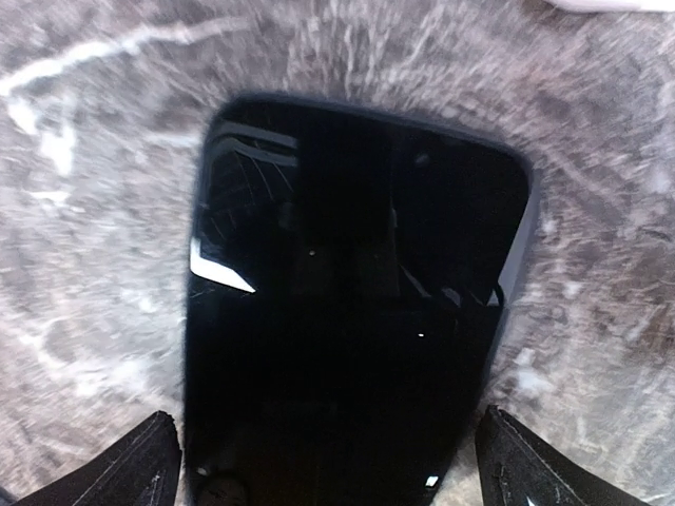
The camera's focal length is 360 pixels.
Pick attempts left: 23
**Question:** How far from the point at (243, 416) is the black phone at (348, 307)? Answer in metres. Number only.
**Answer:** 0.047

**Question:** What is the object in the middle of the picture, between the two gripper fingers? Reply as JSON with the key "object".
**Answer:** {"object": "phone"}

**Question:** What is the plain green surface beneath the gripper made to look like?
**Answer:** It's not plain green; it's grey, veined marble.

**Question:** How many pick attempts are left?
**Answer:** There are 23 pick attempts left.

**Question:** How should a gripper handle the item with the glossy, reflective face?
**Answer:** Grip it gently by its side edges and avoid pressing on or scratching the glossy face.

